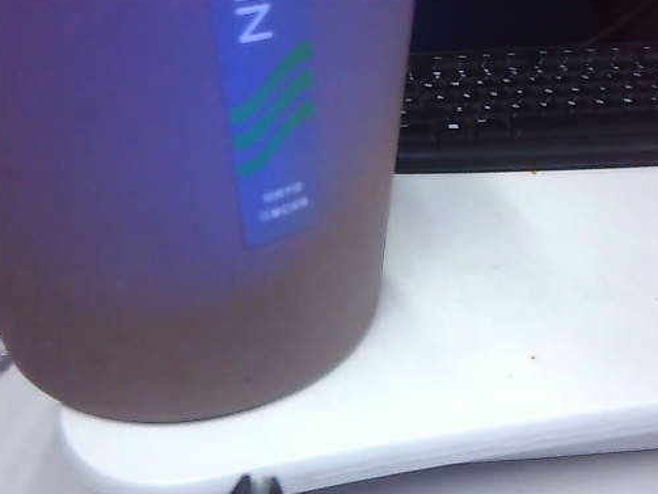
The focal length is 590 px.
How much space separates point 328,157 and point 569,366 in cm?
13.6

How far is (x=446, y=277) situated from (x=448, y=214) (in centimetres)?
6.2

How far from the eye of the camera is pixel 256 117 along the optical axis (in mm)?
157

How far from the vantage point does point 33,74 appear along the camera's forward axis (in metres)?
0.138

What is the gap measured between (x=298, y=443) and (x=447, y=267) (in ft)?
0.420

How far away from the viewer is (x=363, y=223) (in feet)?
0.692

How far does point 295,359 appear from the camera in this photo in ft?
0.709

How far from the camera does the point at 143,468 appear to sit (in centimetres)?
20.2

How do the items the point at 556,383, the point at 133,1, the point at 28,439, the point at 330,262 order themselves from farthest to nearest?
the point at 28,439
the point at 556,383
the point at 330,262
the point at 133,1

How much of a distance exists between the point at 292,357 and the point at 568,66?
1.189ft

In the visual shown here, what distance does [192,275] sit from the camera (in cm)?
17.7

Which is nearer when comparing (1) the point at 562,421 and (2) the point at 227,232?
(2) the point at 227,232

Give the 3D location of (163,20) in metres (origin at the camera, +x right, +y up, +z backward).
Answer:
(-0.037, 0.051, -0.134)

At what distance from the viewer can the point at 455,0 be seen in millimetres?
552

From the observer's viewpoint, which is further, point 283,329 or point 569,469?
point 569,469

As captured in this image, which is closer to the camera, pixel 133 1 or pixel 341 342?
pixel 133 1

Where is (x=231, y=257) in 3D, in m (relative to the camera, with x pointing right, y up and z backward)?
(-0.029, -0.003, -0.178)

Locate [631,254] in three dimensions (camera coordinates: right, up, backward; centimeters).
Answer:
(15.1, -0.4, -30.3)

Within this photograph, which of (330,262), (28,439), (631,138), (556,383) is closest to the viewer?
(330,262)

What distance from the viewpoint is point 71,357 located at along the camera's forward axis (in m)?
0.199

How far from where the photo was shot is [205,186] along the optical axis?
0.162 metres

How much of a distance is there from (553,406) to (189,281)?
0.142 metres

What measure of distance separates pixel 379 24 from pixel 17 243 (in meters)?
0.122
